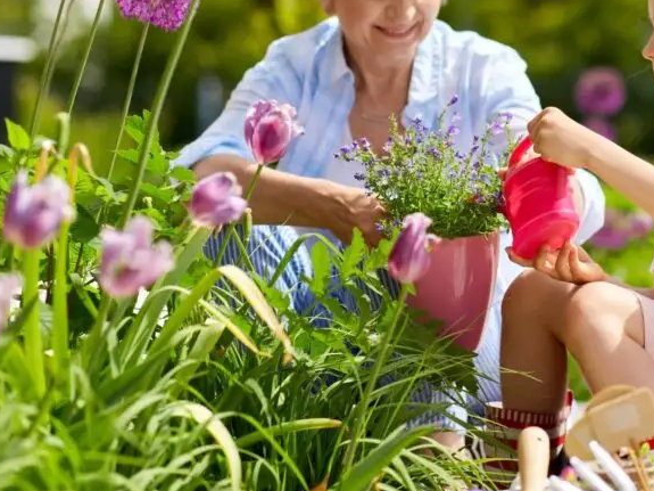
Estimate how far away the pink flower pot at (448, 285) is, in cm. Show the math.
Endpoints: (496, 232), (465, 349)
Actual span ≈ 20.1 cm
Span in the image = √((496 − 465)² + (349 − 232)²) = 121 px
Focal length ≈ 1300 px
Depth = focal length × actual span ÷ span in the image = 1300 × 20.1 ÷ 121 = 216.0 cm
